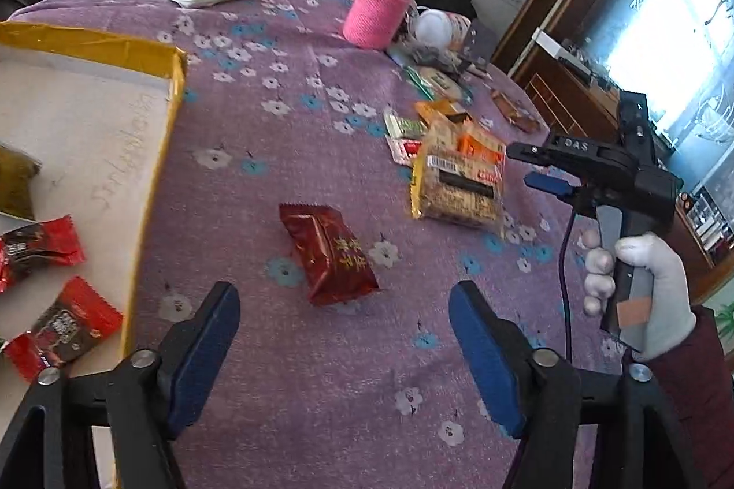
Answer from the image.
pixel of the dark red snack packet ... (330,253)
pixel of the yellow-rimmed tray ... (73,36)
